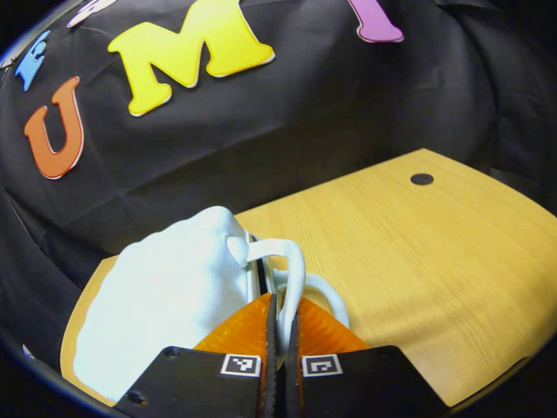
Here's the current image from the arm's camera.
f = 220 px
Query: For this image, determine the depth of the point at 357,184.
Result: ~45.8cm
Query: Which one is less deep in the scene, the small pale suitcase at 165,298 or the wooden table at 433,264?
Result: the small pale suitcase
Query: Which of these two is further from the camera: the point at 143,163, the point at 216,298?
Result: the point at 143,163
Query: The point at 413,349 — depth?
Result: ~14.9cm
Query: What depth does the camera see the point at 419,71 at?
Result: ~35.6cm
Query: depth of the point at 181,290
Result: ~14.0cm
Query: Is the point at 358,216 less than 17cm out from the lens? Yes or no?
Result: no
